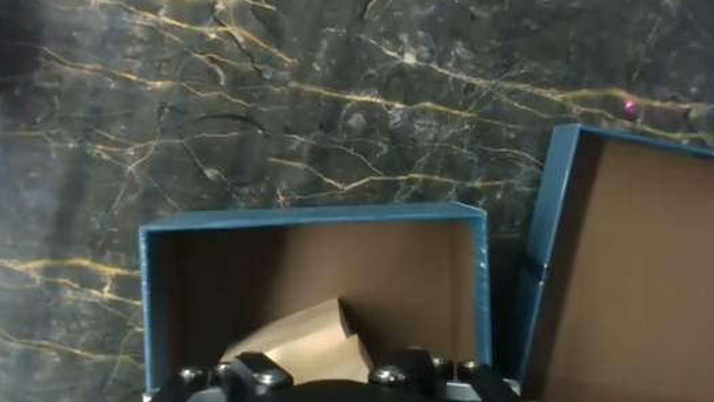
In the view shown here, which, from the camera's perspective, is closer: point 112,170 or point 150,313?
point 150,313

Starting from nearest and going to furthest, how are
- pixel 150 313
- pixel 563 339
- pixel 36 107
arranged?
1. pixel 150 313
2. pixel 36 107
3. pixel 563 339

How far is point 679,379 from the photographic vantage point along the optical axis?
1.119 ft

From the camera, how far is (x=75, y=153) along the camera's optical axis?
0.317 metres

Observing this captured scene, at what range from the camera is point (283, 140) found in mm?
323

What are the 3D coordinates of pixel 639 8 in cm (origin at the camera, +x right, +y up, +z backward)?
(14.9, 10.1, -32.8)

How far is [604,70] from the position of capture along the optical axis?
12.97 inches

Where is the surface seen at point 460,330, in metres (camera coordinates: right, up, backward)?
(0.054, -0.067, -0.323)

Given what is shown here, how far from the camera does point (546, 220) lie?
1.010 ft

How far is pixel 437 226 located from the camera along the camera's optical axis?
32.8 centimetres

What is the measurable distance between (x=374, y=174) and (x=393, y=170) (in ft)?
0.034

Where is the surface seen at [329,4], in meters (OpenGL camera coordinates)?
(-0.014, 0.102, -0.319)

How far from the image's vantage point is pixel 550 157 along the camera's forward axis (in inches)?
12.50

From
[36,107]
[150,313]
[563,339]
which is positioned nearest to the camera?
[150,313]

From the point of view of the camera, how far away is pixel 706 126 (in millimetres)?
335

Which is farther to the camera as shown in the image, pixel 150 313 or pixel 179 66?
pixel 179 66

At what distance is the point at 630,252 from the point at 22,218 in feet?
1.046

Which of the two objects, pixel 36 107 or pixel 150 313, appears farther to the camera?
pixel 36 107

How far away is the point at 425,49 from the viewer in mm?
323

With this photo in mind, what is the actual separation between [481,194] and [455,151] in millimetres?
27

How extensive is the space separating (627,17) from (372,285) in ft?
0.639

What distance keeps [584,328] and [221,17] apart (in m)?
0.252

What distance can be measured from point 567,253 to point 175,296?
0.203m
